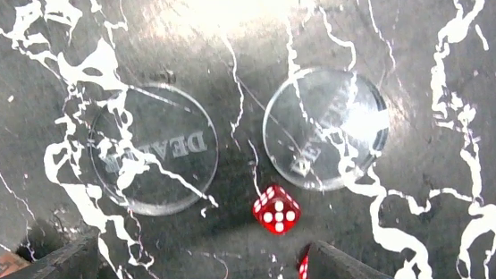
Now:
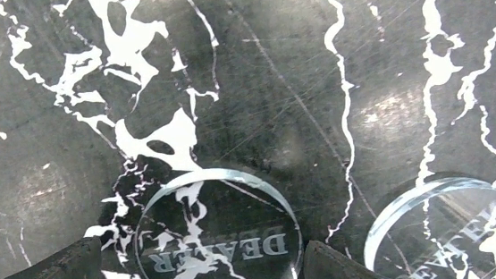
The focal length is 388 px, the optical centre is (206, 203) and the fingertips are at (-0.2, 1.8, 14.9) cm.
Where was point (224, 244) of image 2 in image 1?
[157, 144]
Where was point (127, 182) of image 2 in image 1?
[72, 104]
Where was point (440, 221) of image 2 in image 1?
[312, 103]
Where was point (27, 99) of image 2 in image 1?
out of view
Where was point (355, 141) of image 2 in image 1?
[233, 48]
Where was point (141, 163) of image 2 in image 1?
[80, 86]
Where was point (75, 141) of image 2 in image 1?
[30, 75]
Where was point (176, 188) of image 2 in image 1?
[107, 101]
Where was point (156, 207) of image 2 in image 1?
[95, 120]
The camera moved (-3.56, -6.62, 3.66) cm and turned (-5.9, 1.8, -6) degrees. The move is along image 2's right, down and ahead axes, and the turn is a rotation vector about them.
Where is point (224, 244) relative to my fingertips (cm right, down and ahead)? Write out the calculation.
Same point in image 1: (157, 144)
Lens distortion: small
Without the rotation = (157, 144) rotated by (5.9, -1.8, 6) degrees = (152, 96)
Shift in y = 96 - 244 = -148 px
Pixels from centre = 96 - 203 = -107 px
Depth = (focal length * move down - pixels from centre * move ahead) / shift = (388 * (-6.62) - (-107) * 3.66) / (-148) = (-2568.56 - (-391.62)) / (-148) = -2176.94 / (-148) = 14.7 cm
Right of the camera = (x - centre x) * depth / focal length = (224 - 206) * 14.7 / 388 = 0.7 cm
Down from the camera = (y - centre y) * depth / focal length = (244 - 203) * 14.7 / 388 = 1.6 cm
From the fingertips = (right, down, depth) - fingertips = (0.7, 1.6, 14.7) - (-0.2, 1.8, 14.9) = (0.9, -0.2, -0.2) cm
Is that point where the fingertips would close? yes
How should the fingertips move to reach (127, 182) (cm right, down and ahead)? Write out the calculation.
Same point in image 1: (72, 104)
Lens distortion: small
Without the rotation = (72, 104) rotated by (5.9, -1.8, 6) degrees = (67, 44)
Shift in y = 44 - 182 = -138 px
Pixels from centre = 44 - 203 = -159 px
Depth = (focal length * move down - pixels from centre * move ahead) / shift = (388 * (-6.62) - (-159) * 3.66) / (-138) = (-2568.56 - (-581.94)) / (-138) = -1986.62 / (-138) = 14.4 cm
Right of the camera = (x - centre x) * depth / focal length = (127 - 206) * 14.4 / 388 = -2.9 cm
Down from the camera = (y - centre y) * depth / focal length = (182 - 203) * 14.4 / 388 = -0.8 cm
From the fingertips = (right, down, depth) - fingertips = (-2.9, -0.8, 14.4) - (-0.2, 1.8, 14.9) = (-2.7, -2.6, -0.5) cm
Is that point where the fingertips would close? no
